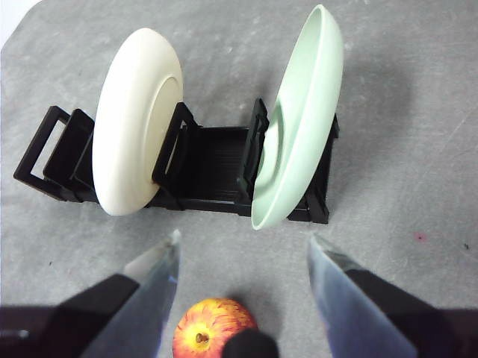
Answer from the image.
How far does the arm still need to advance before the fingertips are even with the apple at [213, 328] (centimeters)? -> The apple at [213, 328] is 9.8 cm ahead.
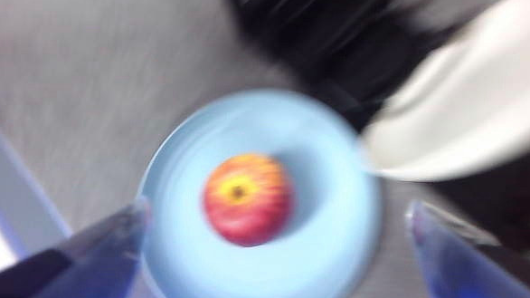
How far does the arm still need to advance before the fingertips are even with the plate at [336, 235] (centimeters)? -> The plate at [336, 235] is 16.7 cm ahead.
